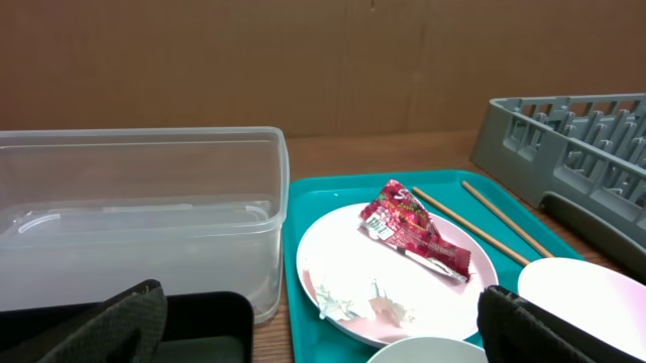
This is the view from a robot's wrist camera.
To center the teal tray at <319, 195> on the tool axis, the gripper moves 0.6 centimetres to the left and 13.8 centimetres down.
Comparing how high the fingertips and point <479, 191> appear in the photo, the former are lower.
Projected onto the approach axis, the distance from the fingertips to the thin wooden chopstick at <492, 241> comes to 22.8 centimetres.
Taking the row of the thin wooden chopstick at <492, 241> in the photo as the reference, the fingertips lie below it.
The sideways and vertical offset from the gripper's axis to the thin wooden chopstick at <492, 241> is 18.8 centimetres to the right and 14.8 centimetres down.
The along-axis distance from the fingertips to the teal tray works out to 31.9 centimetres.
